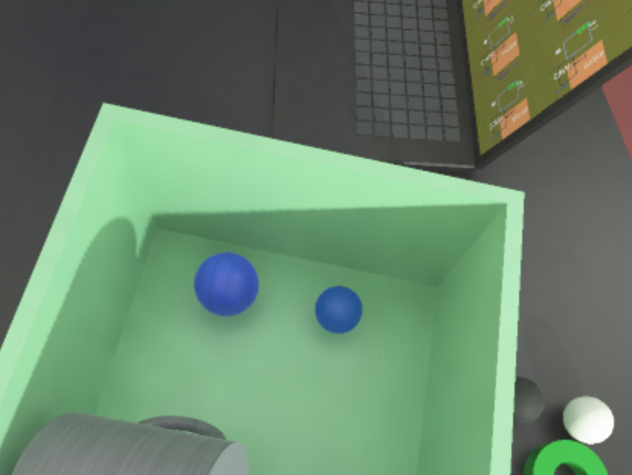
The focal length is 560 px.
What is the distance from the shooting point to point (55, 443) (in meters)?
0.313

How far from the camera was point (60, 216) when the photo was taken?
356 millimetres

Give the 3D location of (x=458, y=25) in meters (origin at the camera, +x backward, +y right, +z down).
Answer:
(-0.677, 0.169, -0.249)

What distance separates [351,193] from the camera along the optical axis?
16.42 inches

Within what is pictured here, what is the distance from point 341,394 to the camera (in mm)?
487

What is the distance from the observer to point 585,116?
65.1 centimetres

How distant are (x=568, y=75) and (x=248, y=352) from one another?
1.231 ft

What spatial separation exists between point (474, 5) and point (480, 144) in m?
0.180

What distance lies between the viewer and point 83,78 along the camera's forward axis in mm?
611

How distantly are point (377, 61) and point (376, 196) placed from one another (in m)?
0.281

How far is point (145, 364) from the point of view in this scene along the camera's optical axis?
1.588ft

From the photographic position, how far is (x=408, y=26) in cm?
66.7

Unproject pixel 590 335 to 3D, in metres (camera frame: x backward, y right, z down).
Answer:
(-0.535, 0.265, 0.095)

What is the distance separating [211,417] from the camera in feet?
1.540

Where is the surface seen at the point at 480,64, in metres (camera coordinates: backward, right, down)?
(-0.623, 0.179, -0.187)
